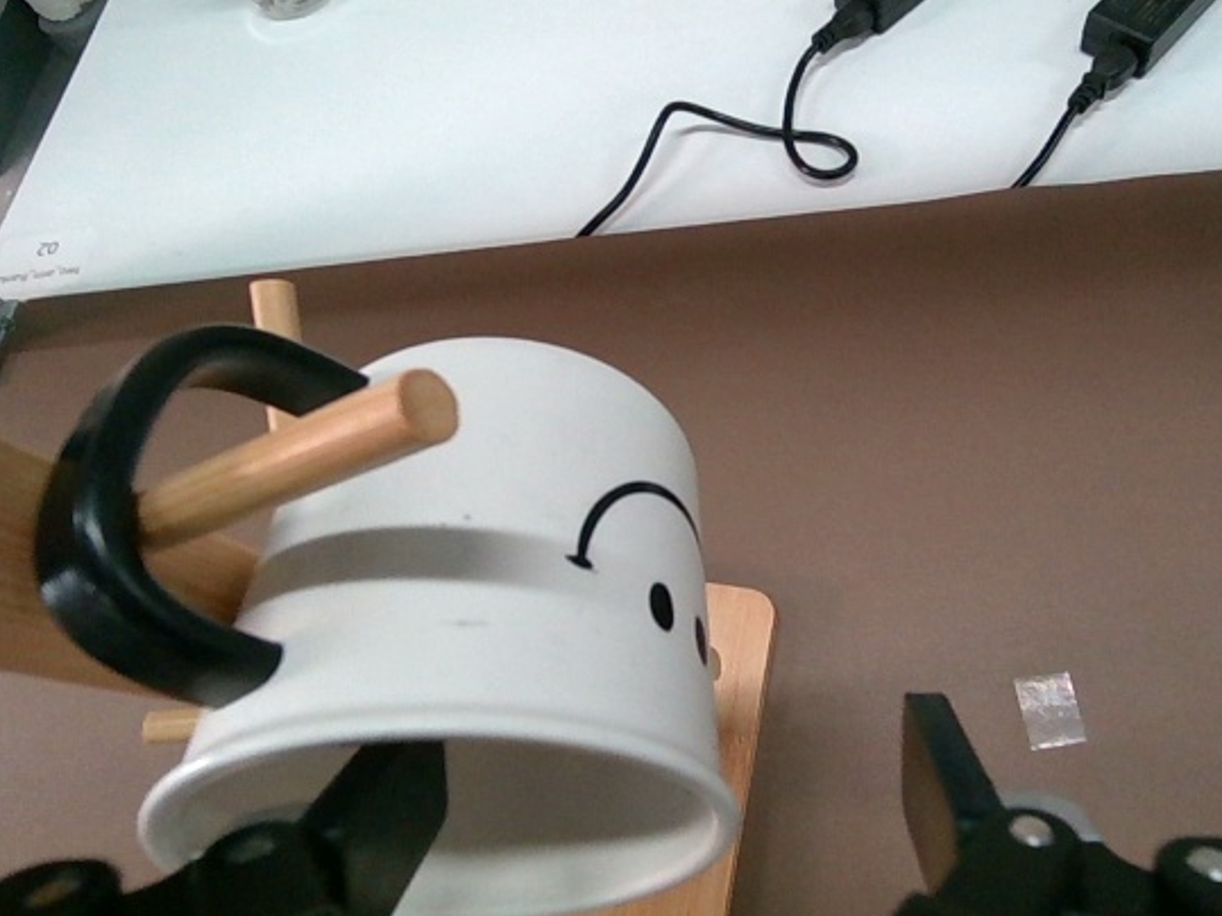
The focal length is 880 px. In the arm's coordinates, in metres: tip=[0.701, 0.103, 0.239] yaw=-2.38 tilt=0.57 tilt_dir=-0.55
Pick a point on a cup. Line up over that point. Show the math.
Cup: at (486, 599)
Where the gripper would land: (675, 725)
Error right in the image ≈ -0.019 m
Error up in the image ≈ 0.014 m
Image right, in the arm's axes = (cos(yaw), sin(yaw)) = (cos(-2.38), sin(-2.38)) = (-0.724, -0.690)
Image up, in the arm's axes = (-sin(yaw), cos(yaw)) = (0.690, -0.724)
Move = error right × image right + error up × image up = -0.019 × (-0.724, -0.690) + 0.014 × (0.690, -0.724) = (0.023, 0.003) m
New position = tip + move = (0.701, 0.103) + (0.023, 0.003) = (0.724, 0.106) m
Length of the move = √(0.023² + 0.003²) = 0.023 m
Lined up to begin with (within 0.02 m)? 0.023 ≥ 0.02, so no
